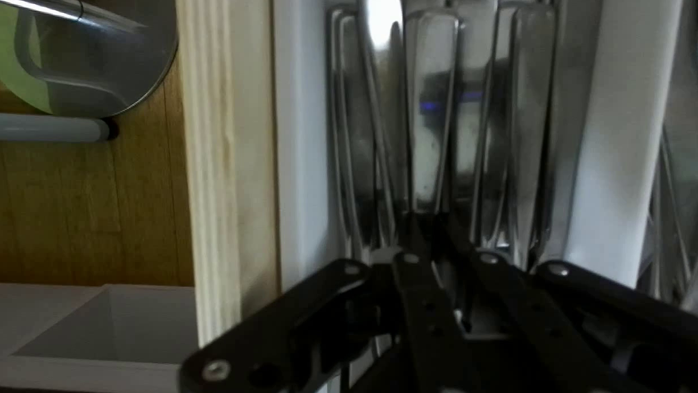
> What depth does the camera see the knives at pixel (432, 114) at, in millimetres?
164 mm
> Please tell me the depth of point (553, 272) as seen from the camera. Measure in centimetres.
11.8 cm
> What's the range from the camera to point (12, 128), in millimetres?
867 mm
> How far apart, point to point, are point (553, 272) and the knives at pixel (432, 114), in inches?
2.9 in
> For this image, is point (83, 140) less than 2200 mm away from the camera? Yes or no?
yes
